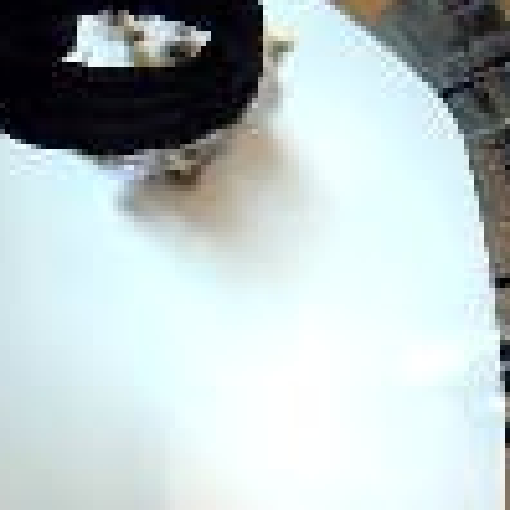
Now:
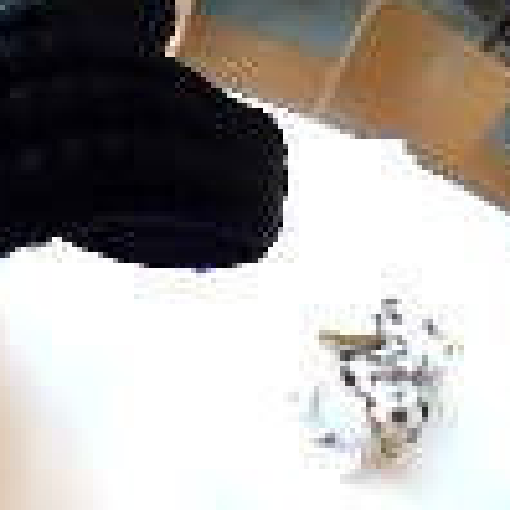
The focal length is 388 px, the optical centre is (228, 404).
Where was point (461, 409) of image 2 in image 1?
[318, 184]
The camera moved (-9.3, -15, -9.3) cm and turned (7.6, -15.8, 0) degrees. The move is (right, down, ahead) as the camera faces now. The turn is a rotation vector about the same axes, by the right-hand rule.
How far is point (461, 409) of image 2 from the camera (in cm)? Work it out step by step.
Same point in image 1: (318, 184)
Lens distortion: too large to triangulate
Depth ≈ 37.6 cm
